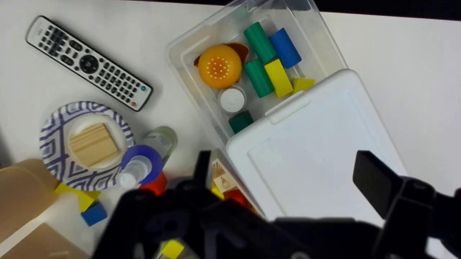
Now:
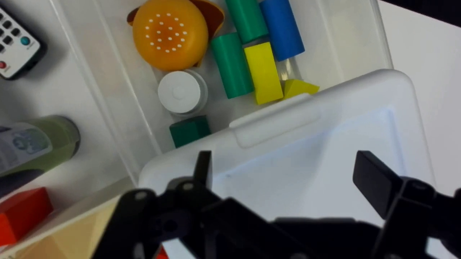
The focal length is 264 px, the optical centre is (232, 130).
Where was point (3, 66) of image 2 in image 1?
[134, 104]
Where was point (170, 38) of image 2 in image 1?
[221, 70]
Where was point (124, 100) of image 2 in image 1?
[198, 110]
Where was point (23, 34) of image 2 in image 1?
[141, 85]
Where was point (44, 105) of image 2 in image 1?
[154, 122]
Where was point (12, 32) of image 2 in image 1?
[136, 85]
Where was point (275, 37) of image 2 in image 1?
[282, 55]
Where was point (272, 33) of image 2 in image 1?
[279, 54]
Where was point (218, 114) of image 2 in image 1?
[255, 108]
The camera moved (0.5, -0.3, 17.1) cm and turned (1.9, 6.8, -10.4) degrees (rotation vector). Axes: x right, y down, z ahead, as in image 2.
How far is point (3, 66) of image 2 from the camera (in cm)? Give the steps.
Same point in image 1: (134, 104)
Lens distortion: small
Without the rotation = (134, 104) rotated by (-1.9, -6.8, 10.4) degrees = (103, 91)
Disparity in x = 103 - 3 = 100 px
Pixels from centre = 103 - 232 = -129 px
Depth = (focal length × move right - pixels from centre × move ahead) / disparity = (264 × 0.5 - (-129) × 17.1) / 100 = (132 - (-2205.9)) / 100 = 2337.9 / 100 = 23.4 cm
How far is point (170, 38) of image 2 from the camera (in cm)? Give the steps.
Same point in image 1: (221, 70)
Lens distortion: small
Without the rotation = (221, 70) rotated by (-1.9, -6.8, 10.4) degrees = (200, 75)
Disparity in y = 75 - 38 = 37 px
Pixels from centre = 75 - 130 = -55 px
Depth = (focal length × move down - pixels from centre × move ahead) / disparity = (264 × (-0.3) - (-55) × 17.1) / 37 = (-79.2 - (-940.5)) / 37 = 861.3 / 37 = 23.3 cm
